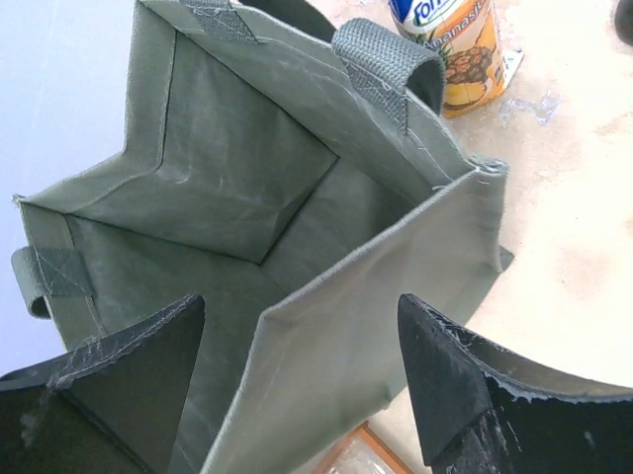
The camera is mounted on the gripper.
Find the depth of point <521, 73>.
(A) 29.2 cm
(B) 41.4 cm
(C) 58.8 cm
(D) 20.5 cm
(B) 41.4 cm
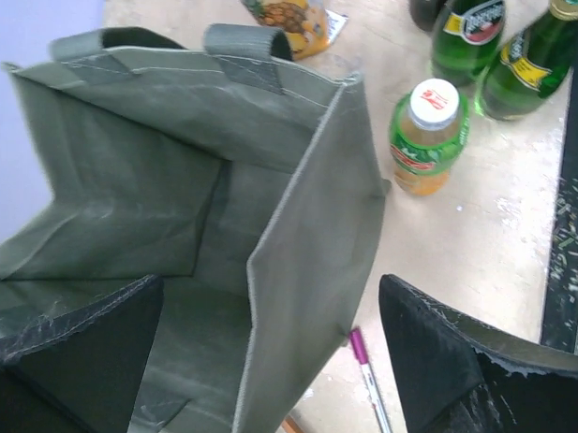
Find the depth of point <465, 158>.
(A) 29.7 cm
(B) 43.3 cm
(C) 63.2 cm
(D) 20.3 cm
(B) 43.3 cm
